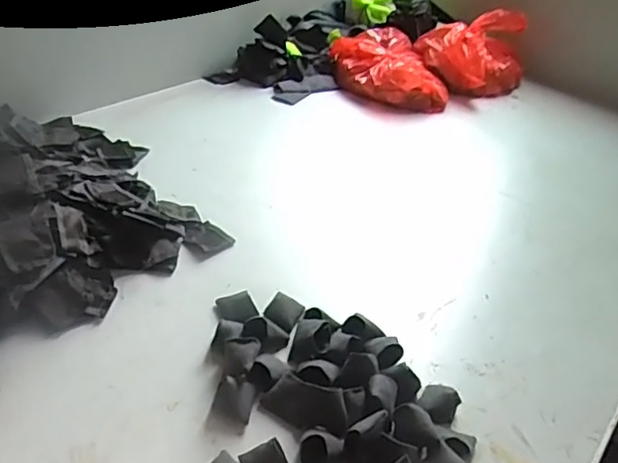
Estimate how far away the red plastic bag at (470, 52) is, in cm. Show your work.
Edge pixels: (416, 52), (515, 52)
Actual size ≈ 20.6 cm
Size in pixels = 515 − 416 = 99 px
Focal length ≈ 570 px
Distance = focal length × actual size ÷ size in pixels = 570 × 20.6 ÷ 99 = 118.6 cm
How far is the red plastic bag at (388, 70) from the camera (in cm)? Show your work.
Edge pixels: (328, 54), (448, 92)
Actual size ≈ 24.8 cm
Size in pixels = √((448 − 328)² + (92 − 54)²) = 126 px
Distance = focal length × actual size ÷ size in pixels = 570 × 24.8 ÷ 126 = 112.2 cm
